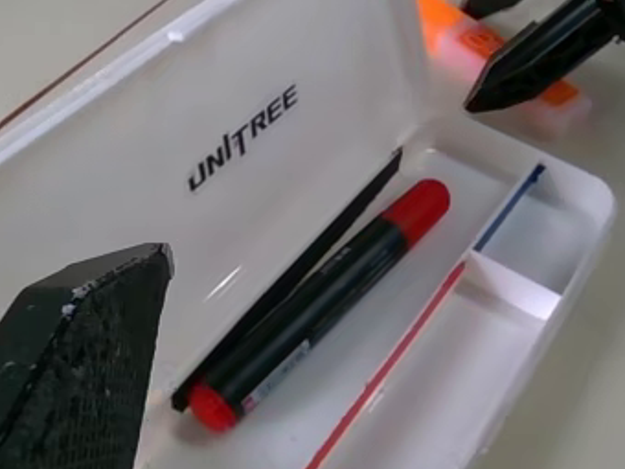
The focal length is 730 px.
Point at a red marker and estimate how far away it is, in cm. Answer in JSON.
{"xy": [282, 341], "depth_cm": 23.3}
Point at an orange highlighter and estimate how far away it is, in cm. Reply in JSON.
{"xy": [460, 46], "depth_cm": 34.0}
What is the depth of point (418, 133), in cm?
31.3
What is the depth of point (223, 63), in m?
0.217
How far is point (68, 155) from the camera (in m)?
0.180
